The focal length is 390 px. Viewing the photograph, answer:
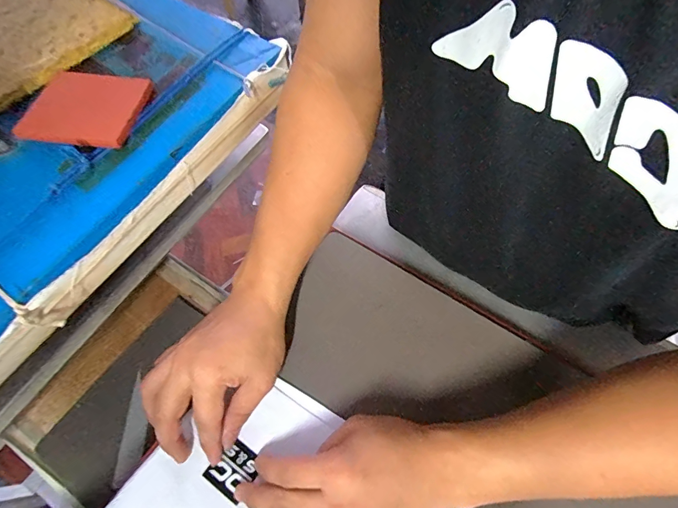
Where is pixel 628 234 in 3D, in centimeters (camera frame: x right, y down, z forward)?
(15.1, -1.0, 19.7)

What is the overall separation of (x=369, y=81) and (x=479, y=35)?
0.13m

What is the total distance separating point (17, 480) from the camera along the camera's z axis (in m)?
0.93

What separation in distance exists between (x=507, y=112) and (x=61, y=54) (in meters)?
0.40

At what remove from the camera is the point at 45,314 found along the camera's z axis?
299 millimetres

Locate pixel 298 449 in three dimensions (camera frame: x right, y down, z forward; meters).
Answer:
(-0.033, 0.159, 0.317)

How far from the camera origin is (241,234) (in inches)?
58.66

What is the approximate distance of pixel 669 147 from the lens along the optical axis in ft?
0.53

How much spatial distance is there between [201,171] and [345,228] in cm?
16.5

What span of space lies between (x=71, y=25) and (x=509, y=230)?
17.75 inches

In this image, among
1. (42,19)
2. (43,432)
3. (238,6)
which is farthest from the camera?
(238,6)

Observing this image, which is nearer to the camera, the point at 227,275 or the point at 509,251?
the point at 509,251

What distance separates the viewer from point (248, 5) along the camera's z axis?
217.0 cm

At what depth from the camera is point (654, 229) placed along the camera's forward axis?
0.18 metres

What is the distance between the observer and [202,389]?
0.29 metres

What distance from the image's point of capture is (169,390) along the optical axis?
0.31 meters

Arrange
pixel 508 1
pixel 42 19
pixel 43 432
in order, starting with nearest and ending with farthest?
1. pixel 508 1
2. pixel 42 19
3. pixel 43 432

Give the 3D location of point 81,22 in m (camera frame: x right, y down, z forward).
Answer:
(-0.252, -0.227, 0.388)

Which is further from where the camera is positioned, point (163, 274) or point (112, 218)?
point (163, 274)

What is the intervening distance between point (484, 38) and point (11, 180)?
14.13 inches

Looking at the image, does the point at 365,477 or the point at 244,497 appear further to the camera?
the point at 244,497

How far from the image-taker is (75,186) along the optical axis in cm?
31.5

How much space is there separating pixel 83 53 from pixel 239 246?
1.11 m
